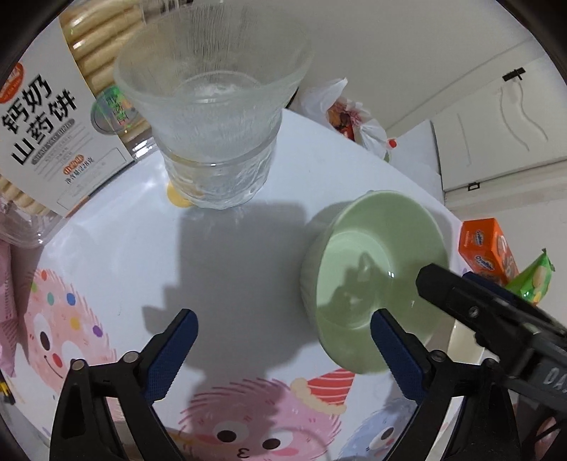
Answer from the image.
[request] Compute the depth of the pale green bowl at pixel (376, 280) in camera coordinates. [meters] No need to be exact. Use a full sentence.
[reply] The pale green bowl at pixel (376, 280) appears at a camera distance of 0.18 m.
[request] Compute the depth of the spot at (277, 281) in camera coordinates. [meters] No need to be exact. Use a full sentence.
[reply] The spot at (277, 281) appears at a camera distance of 0.16 m.
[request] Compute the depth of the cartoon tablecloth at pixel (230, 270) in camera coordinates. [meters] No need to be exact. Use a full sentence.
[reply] The cartoon tablecloth at pixel (230, 270) appears at a camera distance of 0.15 m.
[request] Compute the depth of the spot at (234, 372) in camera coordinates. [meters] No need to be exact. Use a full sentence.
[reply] The spot at (234, 372) appears at a camera distance of 0.15 m.
